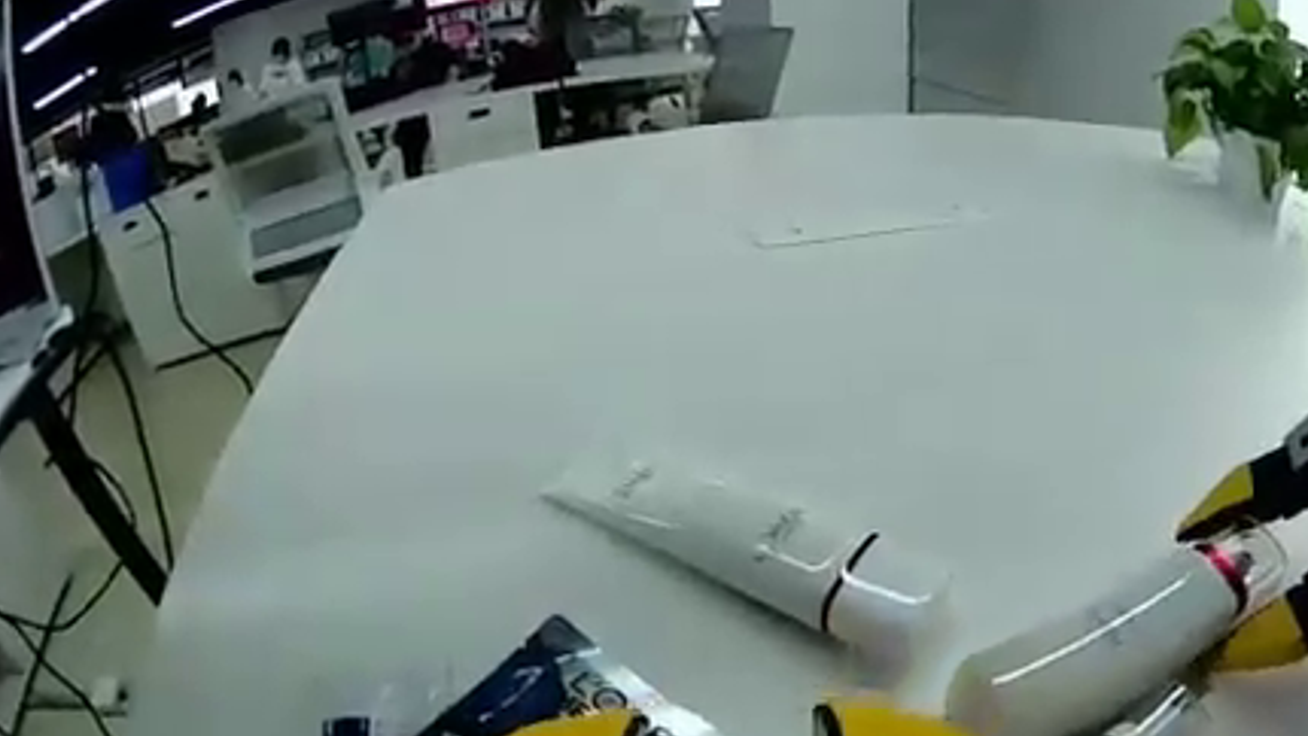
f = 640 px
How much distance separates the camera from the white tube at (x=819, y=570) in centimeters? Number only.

22.8

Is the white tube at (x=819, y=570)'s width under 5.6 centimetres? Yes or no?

yes

